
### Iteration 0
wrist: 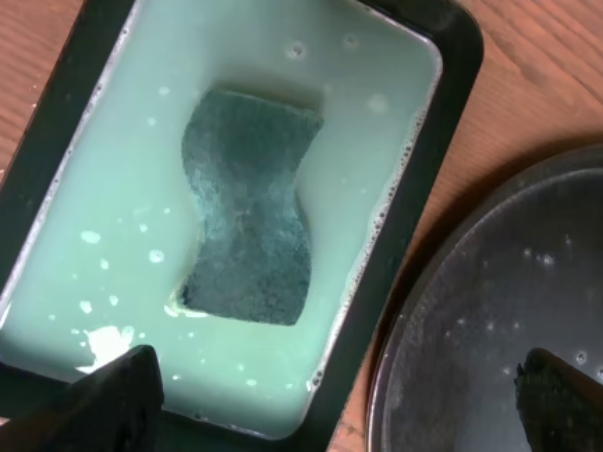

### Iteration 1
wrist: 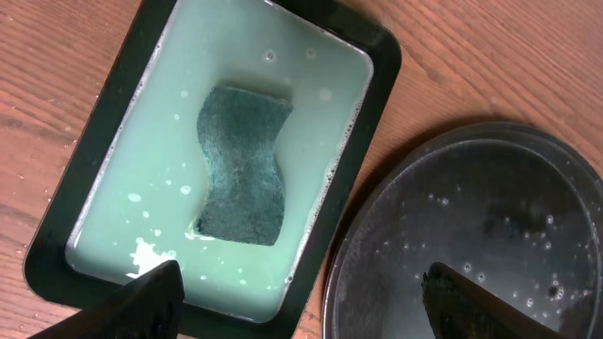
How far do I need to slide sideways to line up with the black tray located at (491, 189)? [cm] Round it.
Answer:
19 cm to the right.
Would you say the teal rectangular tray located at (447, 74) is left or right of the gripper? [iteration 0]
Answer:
Right.

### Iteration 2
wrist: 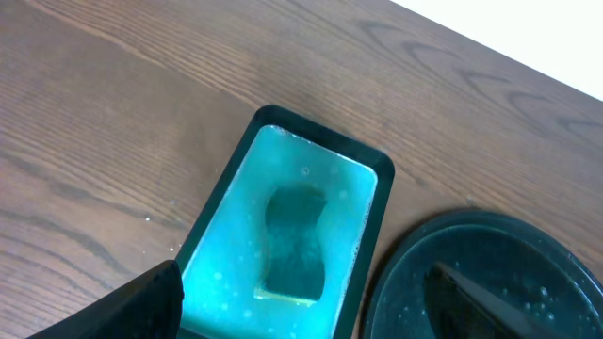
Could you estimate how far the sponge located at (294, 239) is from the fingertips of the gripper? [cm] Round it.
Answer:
~24 cm.
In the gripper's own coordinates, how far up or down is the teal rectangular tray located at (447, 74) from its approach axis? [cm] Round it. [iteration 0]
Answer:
3 cm up.
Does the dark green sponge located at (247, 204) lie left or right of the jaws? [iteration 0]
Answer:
Left.
